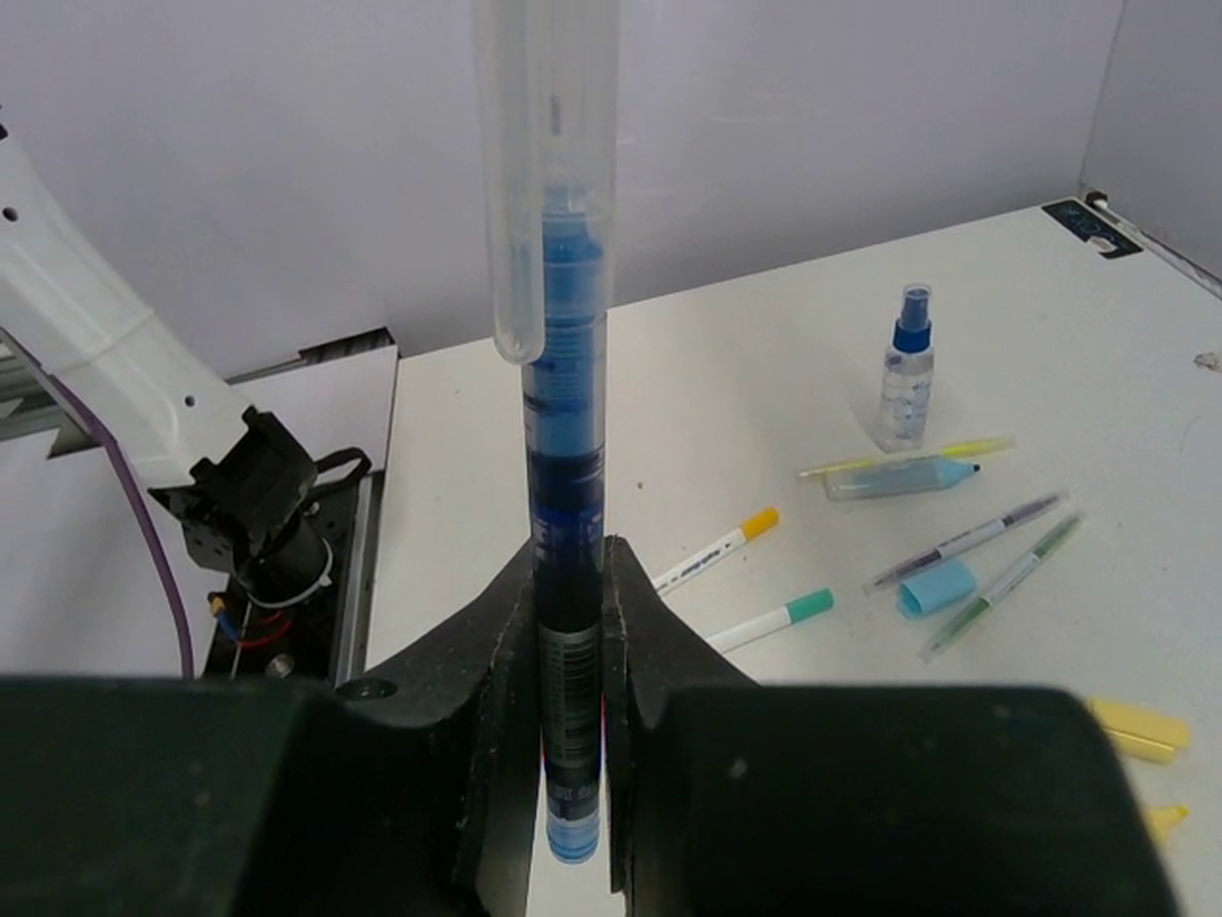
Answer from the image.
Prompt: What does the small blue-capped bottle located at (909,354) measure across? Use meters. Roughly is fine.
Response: I'd estimate 0.03 meters.

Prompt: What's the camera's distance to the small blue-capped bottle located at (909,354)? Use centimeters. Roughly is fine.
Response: Approximately 49 centimeters.

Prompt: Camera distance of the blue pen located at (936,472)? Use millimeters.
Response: Roughly 515 millimeters from the viewpoint.

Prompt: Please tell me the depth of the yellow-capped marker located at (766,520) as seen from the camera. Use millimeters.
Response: The camera is 518 millimeters from the yellow-capped marker located at (766,520).

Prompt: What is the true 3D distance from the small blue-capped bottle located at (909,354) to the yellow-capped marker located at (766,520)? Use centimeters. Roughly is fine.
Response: About 14 centimeters.

